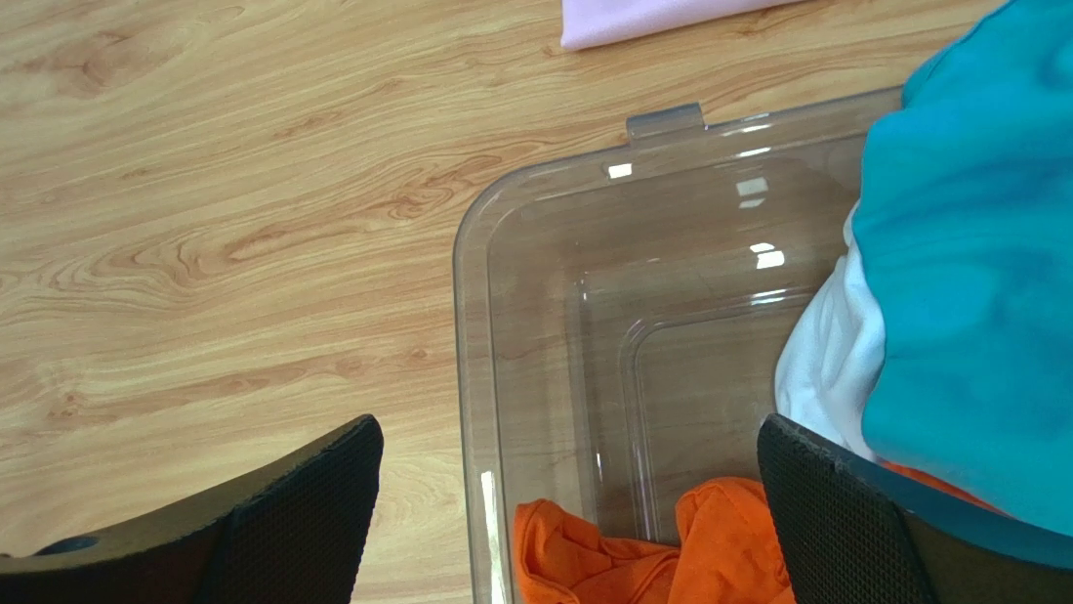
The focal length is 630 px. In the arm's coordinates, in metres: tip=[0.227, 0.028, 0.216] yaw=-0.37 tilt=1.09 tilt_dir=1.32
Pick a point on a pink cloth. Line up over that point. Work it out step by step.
Pink cloth: pixel (607, 30)
Going straight down, the gripper lands at: (660, 452)
Offset right in the picture ≈ -0.023 m
Offset up in the picture ≈ 0.255 m
Picture right, in the arm's axes = (cos(yaw), sin(yaw)) = (cos(-0.37), sin(-0.37)) = (0.932, -0.362)
Picture up, in the arm's axes = (-sin(yaw), cos(yaw)) = (0.362, 0.932)
Move = offset right × picture right + offset up × picture up = -0.023 × (0.932, -0.362) + 0.255 × (0.362, 0.932) = (0.071, 0.246) m
New position = tip + move = (0.227, 0.028) + (0.071, 0.246) = (0.298, 0.274) m
Distance to move = √(0.071² + 0.246²) = 0.256 m
Lined up already (within 0.02 m)? 0.256 ≥ 0.02, so no
